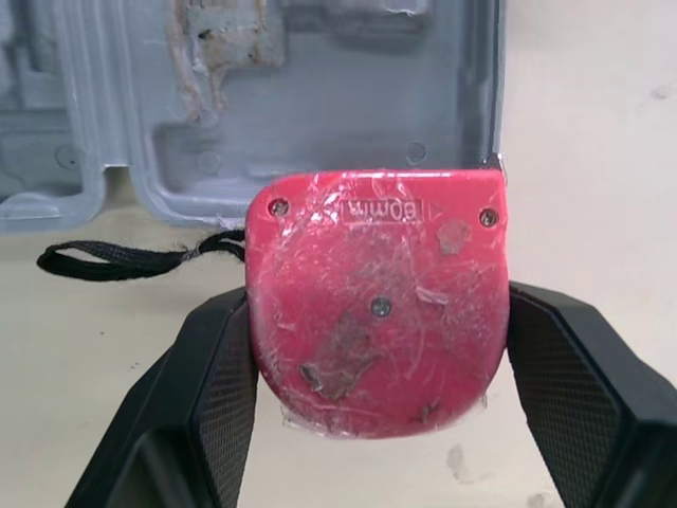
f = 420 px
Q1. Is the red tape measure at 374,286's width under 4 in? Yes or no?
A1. yes

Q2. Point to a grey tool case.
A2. 126,137

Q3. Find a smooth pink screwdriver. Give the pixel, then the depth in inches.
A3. I can't find the smooth pink screwdriver in this picture.

